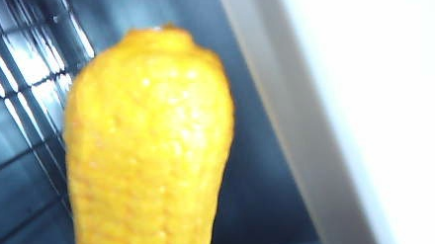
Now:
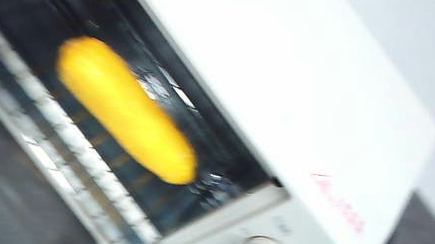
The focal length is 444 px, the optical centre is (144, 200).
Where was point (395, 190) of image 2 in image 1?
out of view
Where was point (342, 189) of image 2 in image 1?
out of view
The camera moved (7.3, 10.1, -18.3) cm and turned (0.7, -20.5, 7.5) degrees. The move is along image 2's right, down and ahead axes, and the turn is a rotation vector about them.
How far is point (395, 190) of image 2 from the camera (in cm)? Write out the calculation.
Match in image 1: out of view, so can't triangulate
Depth ~ 31.0 cm
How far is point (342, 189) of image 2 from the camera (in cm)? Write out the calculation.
Match in image 1: out of view, so can't triangulate
Depth ~ 27.9 cm
